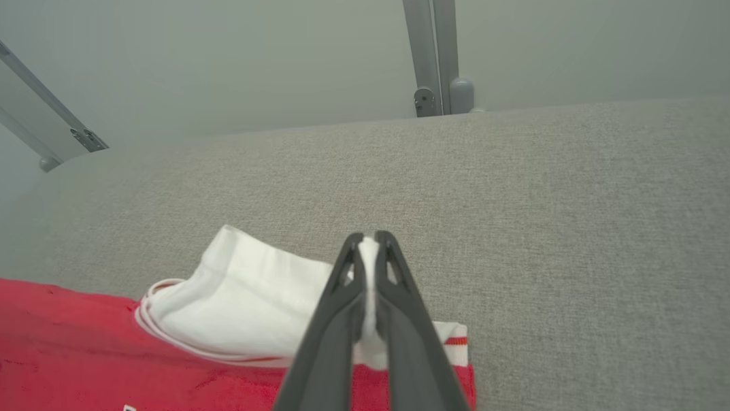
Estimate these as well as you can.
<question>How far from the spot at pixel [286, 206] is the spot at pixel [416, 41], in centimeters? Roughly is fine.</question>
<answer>Just about 38 centimeters.</answer>
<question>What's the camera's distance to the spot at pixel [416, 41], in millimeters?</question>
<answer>It's about 518 millimeters away.</answer>
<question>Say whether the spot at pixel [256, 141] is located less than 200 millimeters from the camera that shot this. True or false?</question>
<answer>false</answer>
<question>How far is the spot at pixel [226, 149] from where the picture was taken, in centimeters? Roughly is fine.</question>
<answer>Looks like 36 centimeters.</answer>
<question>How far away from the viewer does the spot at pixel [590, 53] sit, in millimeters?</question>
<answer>I'd say 457 millimeters.</answer>
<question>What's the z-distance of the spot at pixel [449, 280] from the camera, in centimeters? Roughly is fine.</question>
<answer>Around 19 centimeters.</answer>
